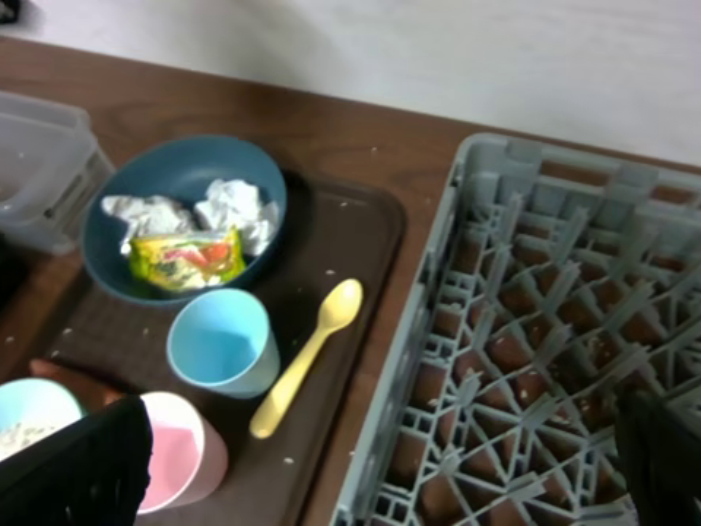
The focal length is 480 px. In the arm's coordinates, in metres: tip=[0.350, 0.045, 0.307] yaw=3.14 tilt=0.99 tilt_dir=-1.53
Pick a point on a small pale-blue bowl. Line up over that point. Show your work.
Small pale-blue bowl: at (32, 401)
Where the gripper would land: (404, 524)
Offset right in the picture ≈ -0.301 m
Offset up in the picture ≈ 0.086 m
Picture right, in the arm's axes = (cos(yaw), sin(yaw)) = (cos(3.14), sin(3.14)) = (-1.000, 0.002)
Picture up, in the arm's axes = (-sin(yaw), cos(yaw)) = (-0.002, -1.000)
Move = offset right × picture right + offset up × picture up = -0.301 × (-1.000, 0.002) + 0.086 × (-0.002, -1.000) = (0.301, -0.087) m
New position = tip + move = (0.350, 0.045) + (0.301, -0.087) = (0.651, -0.042) m
Distance to move = √(0.301² + (-0.087)²) = 0.313 m
Lined up to begin with (within 0.02 m)? 0.313 ≥ 0.02, so no
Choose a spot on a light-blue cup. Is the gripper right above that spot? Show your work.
Light-blue cup: at (224, 358)
Where the gripper would land: (404, 524)
Offset right in the picture ≈ -0.148 m
Offset up in the picture ≈ 0.122 m
Picture right, in the arm's axes = (cos(yaw), sin(yaw)) = (cos(3.14), sin(3.14)) = (-1.000, 0.002)
Picture up, in the arm's axes = (-sin(yaw), cos(yaw)) = (-0.002, -1.000)
Move = offset right × picture right + offset up × picture up = -0.148 × (-1.000, 0.002) + 0.122 × (-0.002, -1.000) = (0.148, -0.122) m
New position = tip + move = (0.350, 0.045) + (0.148, -0.122) = (0.498, -0.077) m
Distance to move = √(0.148² + (-0.122)²) = 0.192 m
Lined up (within 0.02 m)? 0.192 ≥ 0.02, so no
